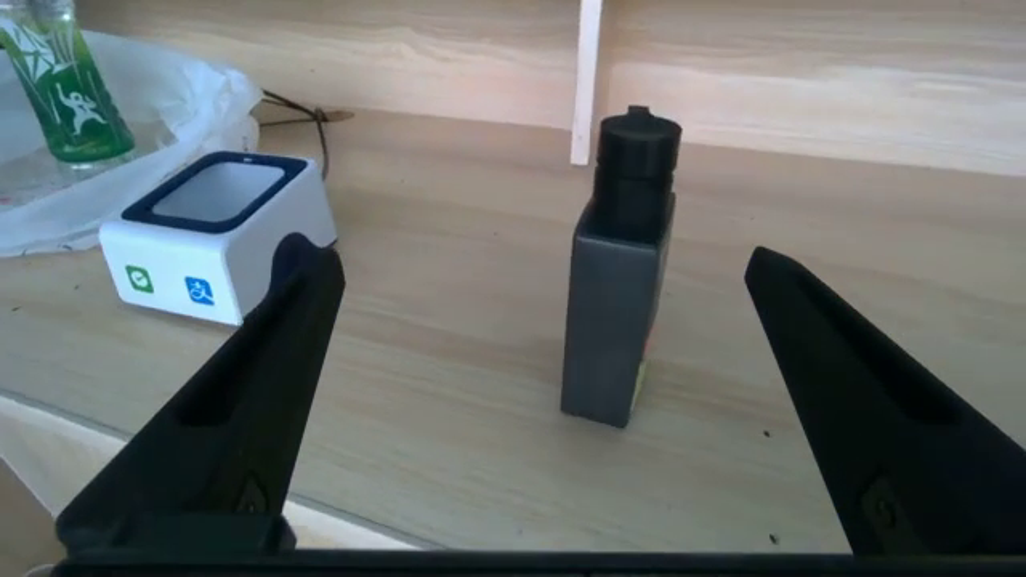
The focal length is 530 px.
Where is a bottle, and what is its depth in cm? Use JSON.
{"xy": [626, 225], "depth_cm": 20.4}
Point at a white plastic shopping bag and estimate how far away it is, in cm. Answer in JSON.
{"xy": [186, 98], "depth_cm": 56.6}
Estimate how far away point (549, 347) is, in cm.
30.9
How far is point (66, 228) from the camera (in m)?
0.392
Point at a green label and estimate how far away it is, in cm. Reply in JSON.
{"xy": [140, 281], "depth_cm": 31.9}
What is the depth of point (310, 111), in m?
0.665
